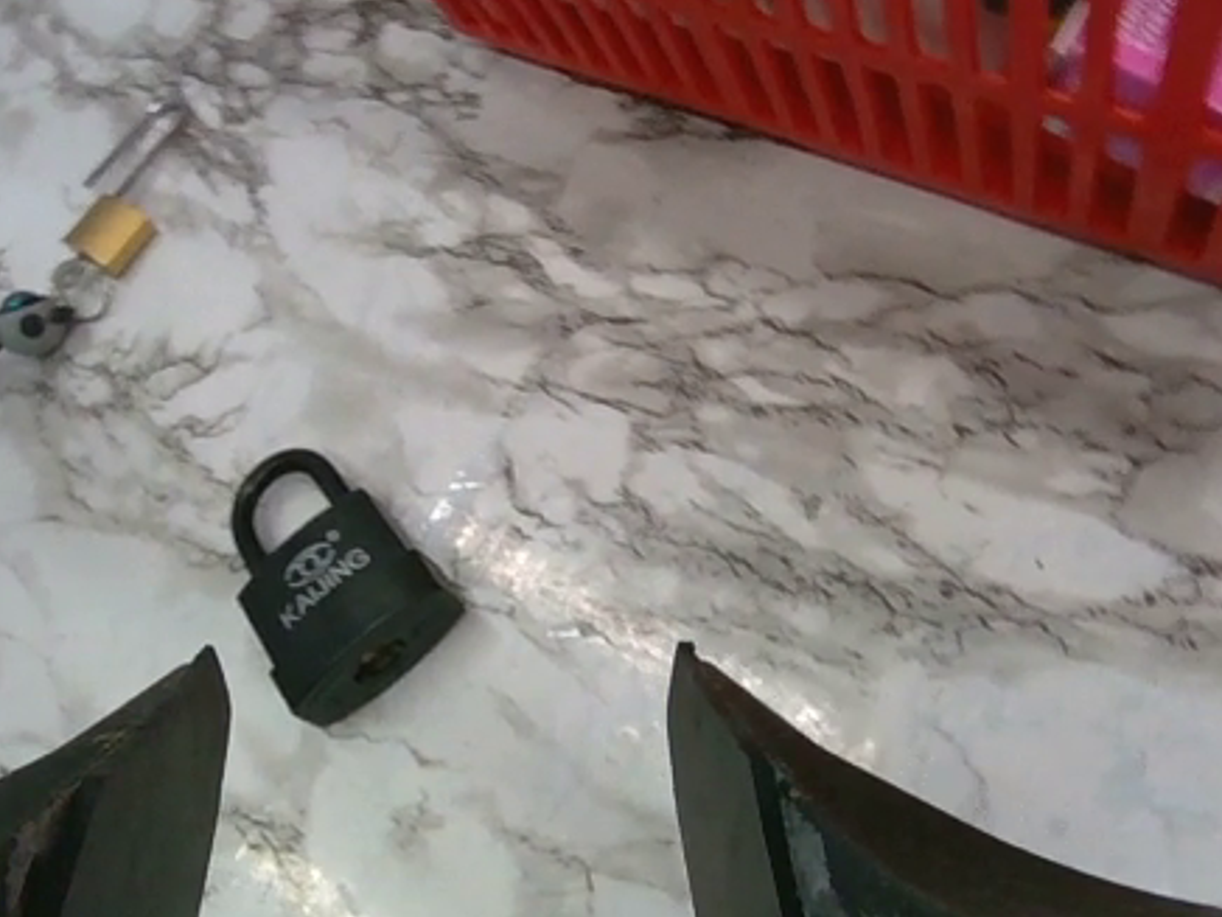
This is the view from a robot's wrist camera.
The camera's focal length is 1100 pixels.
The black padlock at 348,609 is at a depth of 12.2 inches.
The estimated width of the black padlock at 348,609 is 1.9 inches.
